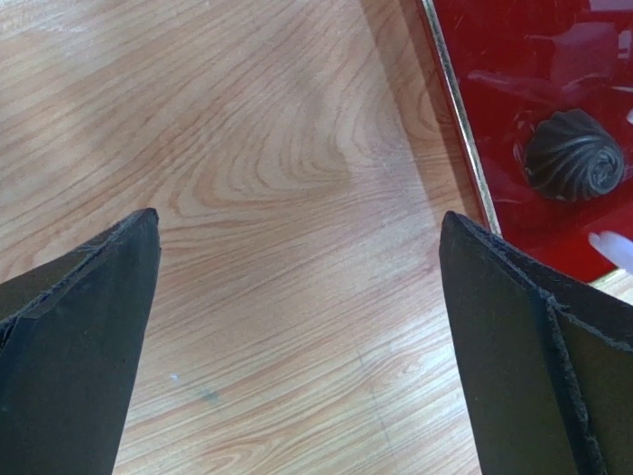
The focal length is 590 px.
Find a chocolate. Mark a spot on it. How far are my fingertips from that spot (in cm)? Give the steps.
Where the fingertips would meet: at (298, 230), depth ≈ 14.9 cm
Chocolate: at (576, 164), depth ≈ 17.8 cm
Forward = object depth − fingertip depth = 17.8 − 14.9 = 2.9 cm
Right of the fingertips ≈ 8.4 cm
Down from the fingertips ≈ -1.6 cm
Straight-line distance = √(forward² + right² + down²) = √(2.9² + 8.4² + (-1.6)²) = 9.0 cm
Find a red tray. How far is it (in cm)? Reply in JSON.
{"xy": [580, 6], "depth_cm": 18.2}
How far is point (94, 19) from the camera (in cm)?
14.7
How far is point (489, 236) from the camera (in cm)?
12.3
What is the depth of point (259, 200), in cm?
17.1
